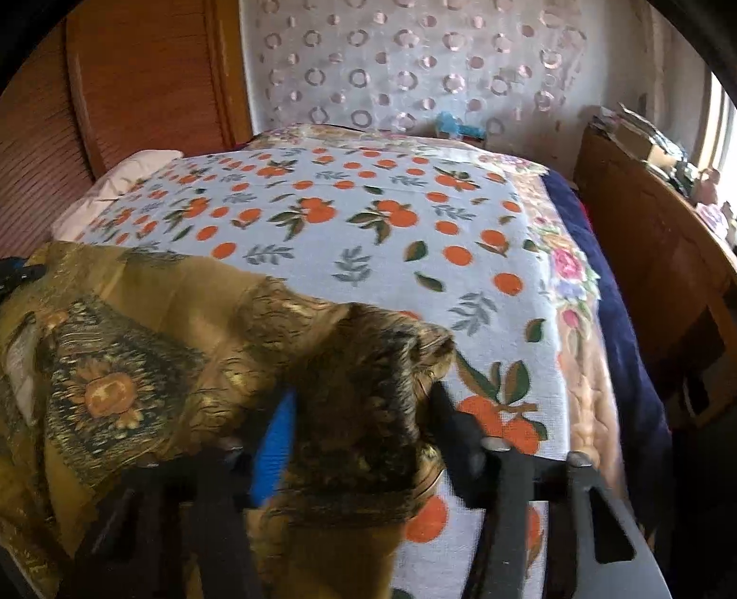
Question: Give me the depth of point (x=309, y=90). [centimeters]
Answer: about 174.4 centimeters

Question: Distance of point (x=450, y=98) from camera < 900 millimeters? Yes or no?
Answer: no

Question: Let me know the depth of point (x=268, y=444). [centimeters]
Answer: about 7.1 centimeters

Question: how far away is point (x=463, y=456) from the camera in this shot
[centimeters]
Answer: about 6.8 centimeters

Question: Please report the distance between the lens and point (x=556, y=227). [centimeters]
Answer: about 71.0 centimeters

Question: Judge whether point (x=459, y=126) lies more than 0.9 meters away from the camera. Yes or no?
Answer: yes

